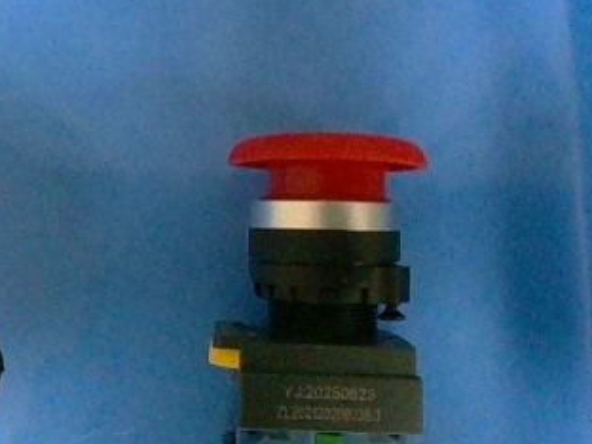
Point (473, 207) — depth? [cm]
Roughly 17.3 cm.
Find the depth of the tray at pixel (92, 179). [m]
The depth is 0.166 m.
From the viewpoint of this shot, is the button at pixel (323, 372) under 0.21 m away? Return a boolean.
True
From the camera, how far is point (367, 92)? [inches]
Point (367, 92) sits about 6.8 in away.
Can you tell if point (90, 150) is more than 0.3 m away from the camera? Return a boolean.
False
